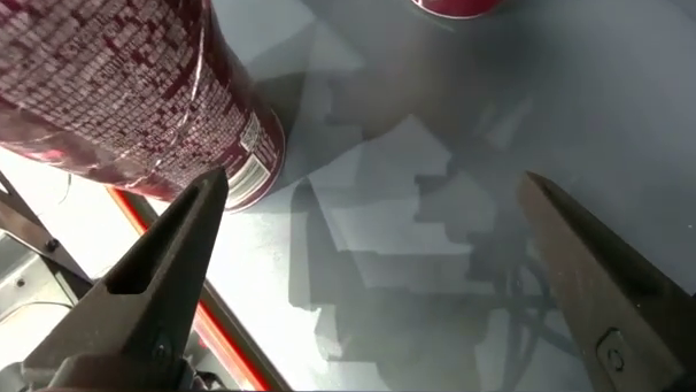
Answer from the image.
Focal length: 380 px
Pixel x=250, y=184 is at a depth of 18 centimetres.
When the red strip near x=218, y=340 and pixel x=562, y=63 are compared by camera distance, the farther is pixel x=562, y=63.
By my estimate, pixel x=324, y=264 is 19 centimetres from the camera.
Pixel x=244, y=276 sits 19 centimetres from the camera.
The estimated depth of pixel x=640, y=230 from the camera is 19 centimetres.
Measured in 3D, the distance from pixel x=388, y=381 to the red strip near x=218, y=340 is 9 centimetres.
The depth of pixel x=273, y=333 is 18 centimetres.
